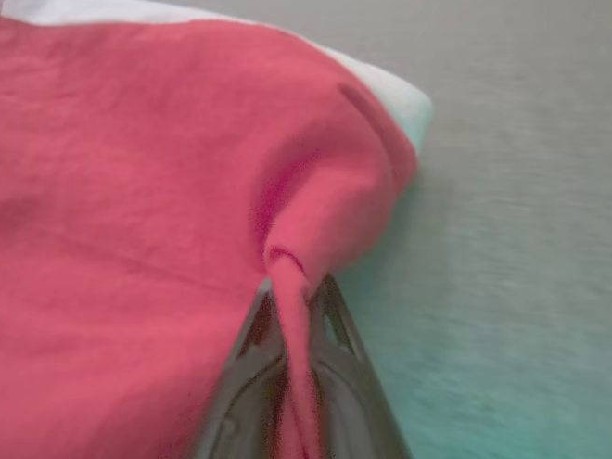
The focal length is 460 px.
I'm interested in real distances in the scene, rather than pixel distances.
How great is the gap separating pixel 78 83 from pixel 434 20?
0.16m

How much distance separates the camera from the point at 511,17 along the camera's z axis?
8.72 inches

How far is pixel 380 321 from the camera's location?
0.374 ft

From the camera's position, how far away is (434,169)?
14.8 cm

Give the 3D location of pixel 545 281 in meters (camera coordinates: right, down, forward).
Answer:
(0.061, 0.013, 0.117)

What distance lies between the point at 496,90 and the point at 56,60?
0.494 feet

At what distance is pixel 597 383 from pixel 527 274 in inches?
1.18

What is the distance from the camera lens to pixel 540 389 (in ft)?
0.33

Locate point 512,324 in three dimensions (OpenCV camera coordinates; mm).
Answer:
(50, 23, 110)

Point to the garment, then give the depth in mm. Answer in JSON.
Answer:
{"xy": [23, 206], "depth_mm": 120}

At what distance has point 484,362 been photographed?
105 mm

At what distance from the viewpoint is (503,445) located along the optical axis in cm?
9.3

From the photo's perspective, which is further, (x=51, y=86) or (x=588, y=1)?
(x=588, y=1)

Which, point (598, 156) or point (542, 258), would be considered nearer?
point (542, 258)

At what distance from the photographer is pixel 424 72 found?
0.19m

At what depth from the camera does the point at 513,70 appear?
183 mm

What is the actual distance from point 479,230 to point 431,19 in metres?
0.14

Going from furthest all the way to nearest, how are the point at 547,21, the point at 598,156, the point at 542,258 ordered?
the point at 547,21, the point at 598,156, the point at 542,258
